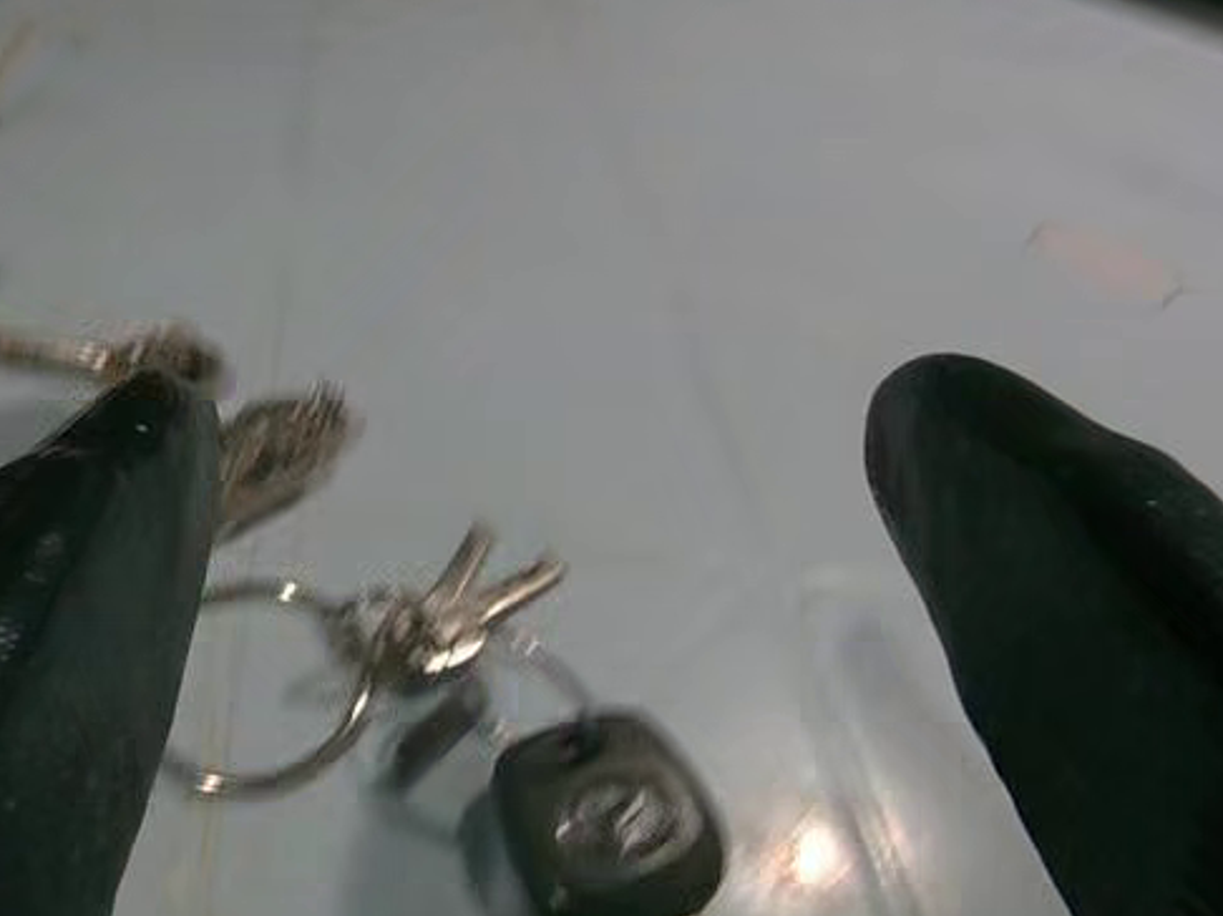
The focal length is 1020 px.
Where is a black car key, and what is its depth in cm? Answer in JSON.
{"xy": [610, 826], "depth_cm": 15.1}
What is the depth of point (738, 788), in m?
0.171
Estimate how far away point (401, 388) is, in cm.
24.2
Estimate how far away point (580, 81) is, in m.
0.419
